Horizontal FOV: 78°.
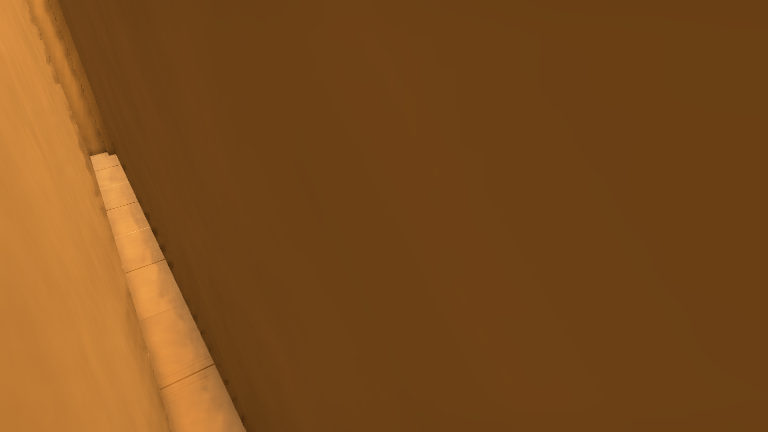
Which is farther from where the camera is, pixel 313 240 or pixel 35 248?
pixel 35 248

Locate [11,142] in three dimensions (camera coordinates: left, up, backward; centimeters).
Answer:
(48.1, 9.5, -61.5)

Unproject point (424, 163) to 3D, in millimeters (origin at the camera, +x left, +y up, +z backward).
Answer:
(-12, 15, -136)

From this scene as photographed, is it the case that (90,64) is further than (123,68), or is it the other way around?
(90,64)

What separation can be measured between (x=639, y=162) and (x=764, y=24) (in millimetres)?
26

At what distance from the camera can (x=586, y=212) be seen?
0.308 feet

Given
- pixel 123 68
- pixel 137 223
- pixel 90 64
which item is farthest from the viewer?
pixel 137 223

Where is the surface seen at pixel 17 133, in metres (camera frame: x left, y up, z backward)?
(0.531, 0.120, -0.690)

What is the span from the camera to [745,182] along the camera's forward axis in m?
0.07

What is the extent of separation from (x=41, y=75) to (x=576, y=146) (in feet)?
6.93

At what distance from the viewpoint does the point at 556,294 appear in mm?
108

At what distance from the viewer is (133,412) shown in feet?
2.47

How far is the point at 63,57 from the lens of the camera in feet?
10.80

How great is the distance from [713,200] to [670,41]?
0.082ft

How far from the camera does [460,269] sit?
0.14 meters

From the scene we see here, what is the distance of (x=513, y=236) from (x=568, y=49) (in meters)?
0.04

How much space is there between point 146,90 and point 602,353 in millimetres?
679

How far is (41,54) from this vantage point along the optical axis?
2310mm

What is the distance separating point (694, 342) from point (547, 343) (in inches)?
1.47

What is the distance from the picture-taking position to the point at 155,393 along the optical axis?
4.176 feet

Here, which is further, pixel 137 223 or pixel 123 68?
pixel 137 223

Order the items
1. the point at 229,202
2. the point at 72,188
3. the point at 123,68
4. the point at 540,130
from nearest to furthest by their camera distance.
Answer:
the point at 540,130
the point at 229,202
the point at 123,68
the point at 72,188

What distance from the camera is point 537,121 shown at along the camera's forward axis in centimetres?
9.7
